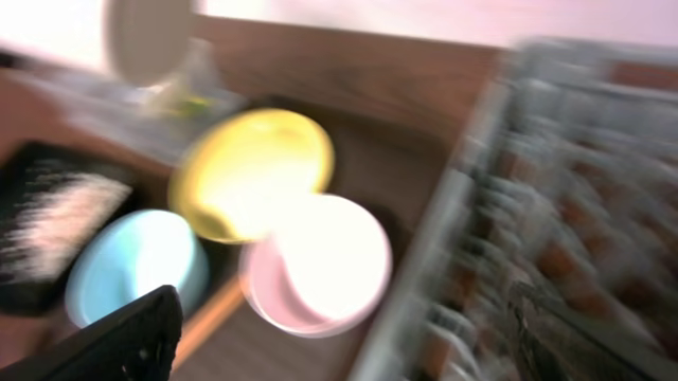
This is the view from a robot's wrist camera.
For moving the yellow plate located at (260,162) to the bowl located at (316,268), state the direction in the image: up or down. down
Is the bowl located at (316,268) too wide to fit in the gripper, which opens to 70 mm? Yes or no? yes
